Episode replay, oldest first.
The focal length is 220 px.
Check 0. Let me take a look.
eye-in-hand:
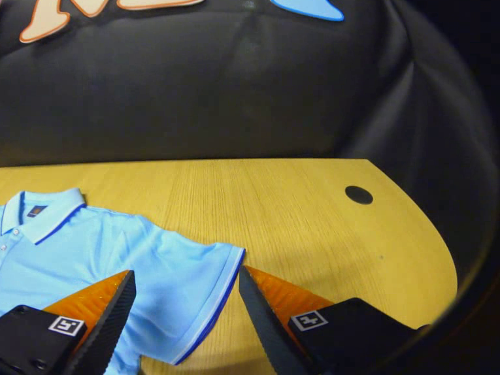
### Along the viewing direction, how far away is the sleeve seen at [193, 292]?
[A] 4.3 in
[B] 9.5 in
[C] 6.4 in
C

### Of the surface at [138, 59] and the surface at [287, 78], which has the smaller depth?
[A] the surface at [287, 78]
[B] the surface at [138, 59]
B

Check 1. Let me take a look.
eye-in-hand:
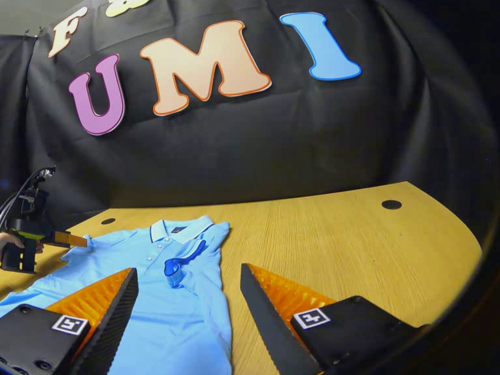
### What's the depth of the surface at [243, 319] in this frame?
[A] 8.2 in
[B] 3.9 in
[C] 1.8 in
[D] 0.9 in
A

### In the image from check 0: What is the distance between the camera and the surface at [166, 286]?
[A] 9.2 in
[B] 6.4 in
B

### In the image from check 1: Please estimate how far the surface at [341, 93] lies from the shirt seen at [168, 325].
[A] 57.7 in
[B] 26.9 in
B

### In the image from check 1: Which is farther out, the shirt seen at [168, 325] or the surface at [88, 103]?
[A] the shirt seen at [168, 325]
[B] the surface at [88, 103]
B

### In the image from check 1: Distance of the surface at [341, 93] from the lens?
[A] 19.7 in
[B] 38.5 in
A

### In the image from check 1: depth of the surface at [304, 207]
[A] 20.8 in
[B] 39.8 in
A

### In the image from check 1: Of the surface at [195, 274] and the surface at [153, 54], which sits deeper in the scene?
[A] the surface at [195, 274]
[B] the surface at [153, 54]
B

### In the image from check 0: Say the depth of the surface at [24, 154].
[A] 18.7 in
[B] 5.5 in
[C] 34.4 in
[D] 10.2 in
D

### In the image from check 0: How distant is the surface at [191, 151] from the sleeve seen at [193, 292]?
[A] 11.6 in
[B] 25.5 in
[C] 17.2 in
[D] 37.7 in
A

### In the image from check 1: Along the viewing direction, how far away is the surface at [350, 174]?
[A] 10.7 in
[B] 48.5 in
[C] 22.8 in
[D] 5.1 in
C

